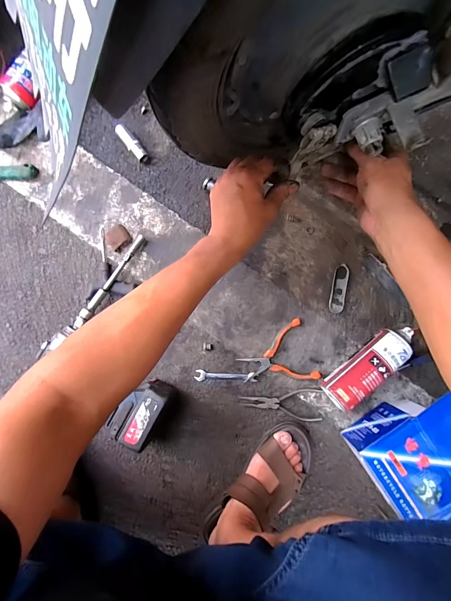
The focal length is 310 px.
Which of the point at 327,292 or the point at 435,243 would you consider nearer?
the point at 435,243

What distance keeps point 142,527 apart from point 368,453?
1.414ft

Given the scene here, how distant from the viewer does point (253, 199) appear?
35.4 cm

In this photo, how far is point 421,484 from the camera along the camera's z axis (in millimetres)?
477

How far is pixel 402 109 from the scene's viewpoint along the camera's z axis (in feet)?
0.984

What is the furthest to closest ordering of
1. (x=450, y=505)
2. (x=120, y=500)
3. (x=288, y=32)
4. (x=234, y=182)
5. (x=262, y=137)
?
(x=120, y=500) → (x=450, y=505) → (x=262, y=137) → (x=234, y=182) → (x=288, y=32)

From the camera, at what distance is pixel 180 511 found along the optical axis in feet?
1.902

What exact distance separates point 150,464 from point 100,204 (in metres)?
0.521

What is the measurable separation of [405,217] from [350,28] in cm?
17.3

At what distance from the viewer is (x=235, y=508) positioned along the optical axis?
49.4 centimetres

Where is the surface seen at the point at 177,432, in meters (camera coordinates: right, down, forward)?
(-0.092, 0.252, 0.590)

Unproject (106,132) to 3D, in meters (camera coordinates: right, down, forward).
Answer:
(-0.248, -0.351, 0.642)

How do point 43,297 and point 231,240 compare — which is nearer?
point 231,240

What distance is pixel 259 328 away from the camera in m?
0.600

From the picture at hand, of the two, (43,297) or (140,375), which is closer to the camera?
(140,375)

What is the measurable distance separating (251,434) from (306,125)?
20.19 inches

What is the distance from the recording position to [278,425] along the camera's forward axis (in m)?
0.580

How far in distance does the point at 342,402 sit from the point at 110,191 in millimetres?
596

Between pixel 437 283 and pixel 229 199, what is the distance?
0.759ft

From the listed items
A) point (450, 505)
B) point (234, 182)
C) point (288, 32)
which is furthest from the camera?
point (450, 505)

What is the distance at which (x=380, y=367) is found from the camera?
521 millimetres

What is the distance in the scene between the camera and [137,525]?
57.3 centimetres

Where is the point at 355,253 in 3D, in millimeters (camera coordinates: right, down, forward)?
(255, -92, 606)
